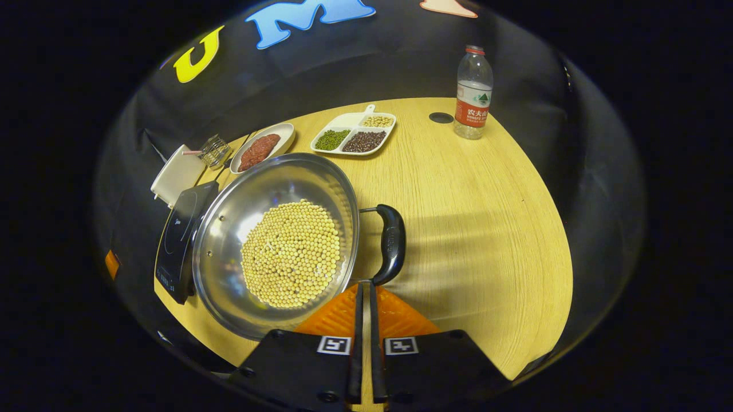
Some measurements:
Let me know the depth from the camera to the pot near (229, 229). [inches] 9.3 in
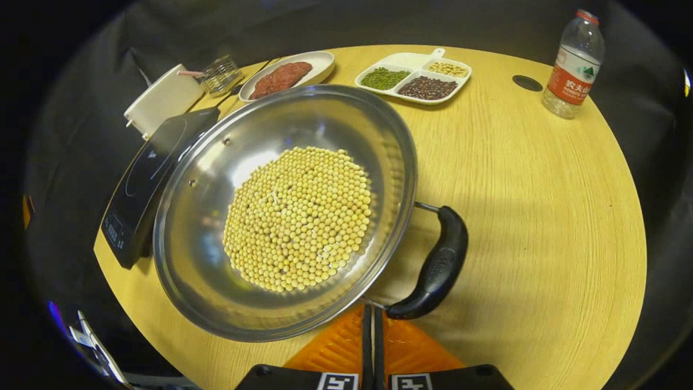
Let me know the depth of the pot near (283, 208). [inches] 9.0 in
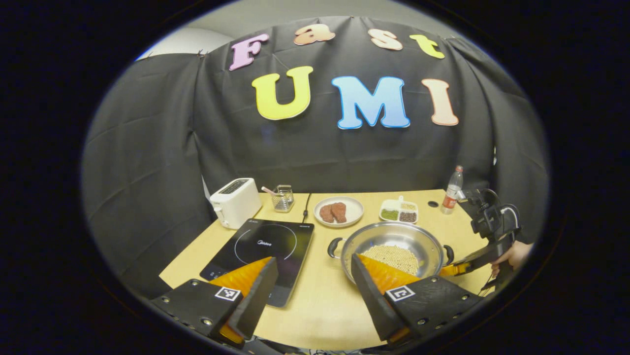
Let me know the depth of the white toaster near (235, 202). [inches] 22.8 in
